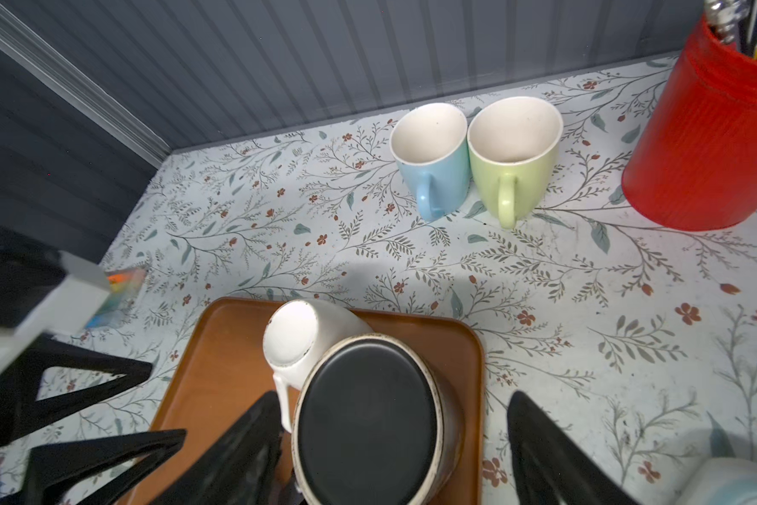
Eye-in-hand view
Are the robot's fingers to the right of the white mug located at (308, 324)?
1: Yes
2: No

1

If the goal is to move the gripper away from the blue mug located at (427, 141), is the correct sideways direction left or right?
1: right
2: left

2

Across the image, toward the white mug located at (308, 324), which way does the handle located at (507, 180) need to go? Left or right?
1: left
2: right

1

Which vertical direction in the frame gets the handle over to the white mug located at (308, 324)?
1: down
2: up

1

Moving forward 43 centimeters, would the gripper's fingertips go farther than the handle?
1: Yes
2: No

1

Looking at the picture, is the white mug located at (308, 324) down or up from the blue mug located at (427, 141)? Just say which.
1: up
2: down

2

